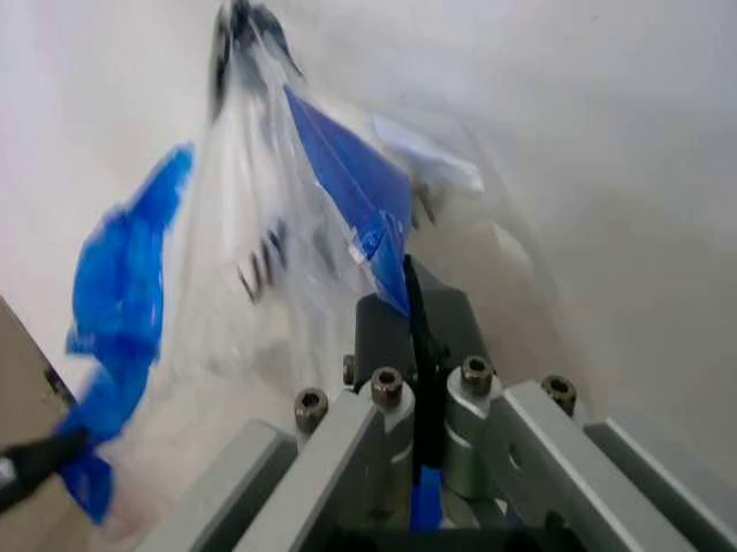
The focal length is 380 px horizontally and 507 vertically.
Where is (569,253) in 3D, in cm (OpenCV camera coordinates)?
(18.2, -1.8, 33.4)

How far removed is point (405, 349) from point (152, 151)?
18.71 inches

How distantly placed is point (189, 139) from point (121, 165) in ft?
0.43

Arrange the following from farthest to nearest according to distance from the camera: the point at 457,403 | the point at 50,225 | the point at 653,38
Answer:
the point at 50,225
the point at 653,38
the point at 457,403

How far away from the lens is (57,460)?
0.726 ft

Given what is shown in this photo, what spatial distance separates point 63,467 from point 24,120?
498 mm

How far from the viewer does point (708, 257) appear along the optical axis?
0.979ft

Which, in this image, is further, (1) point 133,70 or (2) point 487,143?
(1) point 133,70

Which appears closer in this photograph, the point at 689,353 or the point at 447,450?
the point at 447,450

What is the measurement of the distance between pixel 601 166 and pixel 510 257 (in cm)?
8.9

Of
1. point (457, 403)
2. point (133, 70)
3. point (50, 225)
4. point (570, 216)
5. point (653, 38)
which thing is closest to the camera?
point (457, 403)

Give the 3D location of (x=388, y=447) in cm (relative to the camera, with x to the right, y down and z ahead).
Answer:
(0.5, 2.9, 8.6)

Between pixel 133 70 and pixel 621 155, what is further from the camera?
pixel 133 70

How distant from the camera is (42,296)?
0.69 metres

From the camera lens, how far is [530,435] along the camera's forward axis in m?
0.07

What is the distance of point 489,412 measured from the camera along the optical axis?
3.42 inches

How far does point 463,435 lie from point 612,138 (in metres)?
0.29

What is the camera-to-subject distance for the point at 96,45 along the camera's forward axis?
0.44 m

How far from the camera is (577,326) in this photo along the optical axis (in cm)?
35.3

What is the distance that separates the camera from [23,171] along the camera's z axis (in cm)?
57.4

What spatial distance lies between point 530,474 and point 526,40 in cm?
28.9

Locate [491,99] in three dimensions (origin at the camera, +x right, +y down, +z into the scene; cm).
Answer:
(10.5, -11.4, 31.4)

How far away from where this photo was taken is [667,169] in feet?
0.94
